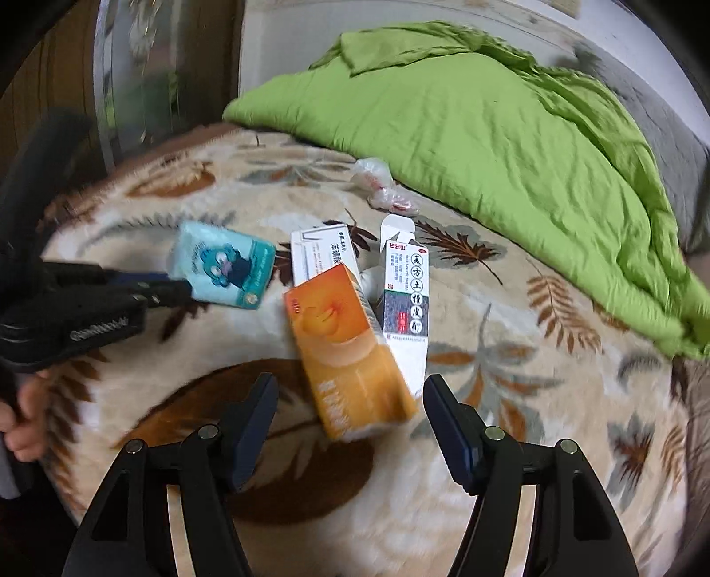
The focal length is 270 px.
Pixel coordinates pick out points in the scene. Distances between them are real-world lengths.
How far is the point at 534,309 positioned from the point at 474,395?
0.517ft

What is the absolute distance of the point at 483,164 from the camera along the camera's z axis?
368mm

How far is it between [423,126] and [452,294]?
1.035 feet

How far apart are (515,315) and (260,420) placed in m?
0.270

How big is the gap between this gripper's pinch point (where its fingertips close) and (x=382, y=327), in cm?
5.9

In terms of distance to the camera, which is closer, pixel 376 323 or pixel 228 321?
pixel 376 323

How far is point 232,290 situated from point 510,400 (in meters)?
0.237

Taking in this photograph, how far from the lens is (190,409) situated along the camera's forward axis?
0.144m

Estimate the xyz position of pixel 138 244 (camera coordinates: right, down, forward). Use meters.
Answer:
(-0.240, -0.071, 0.233)

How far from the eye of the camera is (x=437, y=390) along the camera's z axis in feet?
0.346

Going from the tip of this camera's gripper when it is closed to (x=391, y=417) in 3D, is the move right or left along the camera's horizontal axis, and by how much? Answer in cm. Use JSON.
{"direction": "right", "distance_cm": 2.1}

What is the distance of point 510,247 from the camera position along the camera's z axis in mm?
346

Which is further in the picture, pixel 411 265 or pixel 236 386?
pixel 411 265

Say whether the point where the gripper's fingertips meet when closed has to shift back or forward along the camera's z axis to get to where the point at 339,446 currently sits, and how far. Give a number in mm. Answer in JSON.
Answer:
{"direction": "forward", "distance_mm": 22}

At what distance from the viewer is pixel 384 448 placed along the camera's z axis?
0.154 m

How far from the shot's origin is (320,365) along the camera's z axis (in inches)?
6.11

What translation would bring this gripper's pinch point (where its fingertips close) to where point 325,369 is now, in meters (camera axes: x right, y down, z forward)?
(-0.015, 0.000, 0.024)

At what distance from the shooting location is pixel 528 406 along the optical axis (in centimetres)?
18.5

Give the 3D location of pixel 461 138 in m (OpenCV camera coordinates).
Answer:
(0.187, -0.283, 0.368)

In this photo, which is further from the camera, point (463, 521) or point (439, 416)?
point (463, 521)

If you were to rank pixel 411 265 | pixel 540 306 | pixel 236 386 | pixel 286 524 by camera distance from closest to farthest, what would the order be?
pixel 286 524 < pixel 236 386 < pixel 411 265 < pixel 540 306

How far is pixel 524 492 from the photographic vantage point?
0.134m

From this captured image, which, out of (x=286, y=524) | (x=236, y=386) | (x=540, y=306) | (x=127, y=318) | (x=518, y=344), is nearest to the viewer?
(x=127, y=318)

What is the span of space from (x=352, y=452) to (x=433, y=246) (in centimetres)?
24.8

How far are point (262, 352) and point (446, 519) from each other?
0.554 feet

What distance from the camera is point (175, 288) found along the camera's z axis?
0.509ft

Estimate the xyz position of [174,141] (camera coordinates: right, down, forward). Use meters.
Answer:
(-0.411, -0.386, 0.449)
